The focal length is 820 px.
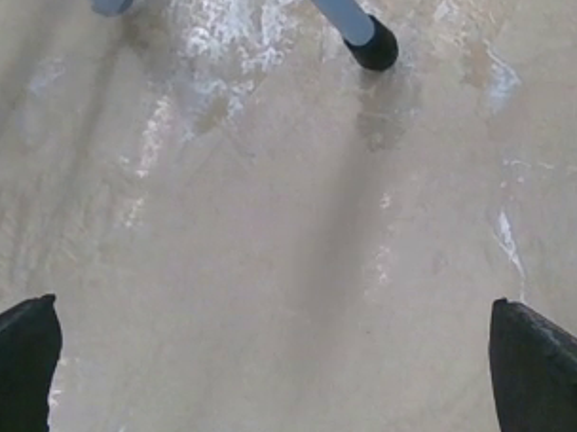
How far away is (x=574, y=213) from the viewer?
1.143 feet

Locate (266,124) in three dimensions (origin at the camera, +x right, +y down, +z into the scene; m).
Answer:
(-0.010, -0.042, 0.372)

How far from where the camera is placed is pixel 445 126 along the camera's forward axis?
0.362 metres

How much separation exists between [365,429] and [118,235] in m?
0.138

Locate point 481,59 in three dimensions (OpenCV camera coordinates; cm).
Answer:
(8.8, -7.1, 36.5)

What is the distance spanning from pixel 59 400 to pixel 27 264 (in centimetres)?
6.3

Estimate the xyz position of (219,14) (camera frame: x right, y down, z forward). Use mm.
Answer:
(-32, -96, 384)

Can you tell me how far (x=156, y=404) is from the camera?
35.6 centimetres

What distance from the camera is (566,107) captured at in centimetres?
35.7

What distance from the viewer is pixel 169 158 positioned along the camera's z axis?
0.375 metres

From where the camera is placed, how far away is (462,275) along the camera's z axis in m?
0.350

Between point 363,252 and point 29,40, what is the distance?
190 mm

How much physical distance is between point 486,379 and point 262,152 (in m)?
0.139

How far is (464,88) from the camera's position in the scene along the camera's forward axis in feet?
1.193

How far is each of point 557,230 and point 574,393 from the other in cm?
25.9

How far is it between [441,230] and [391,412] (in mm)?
80

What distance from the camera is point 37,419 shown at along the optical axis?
137 millimetres

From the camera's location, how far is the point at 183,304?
36.2cm
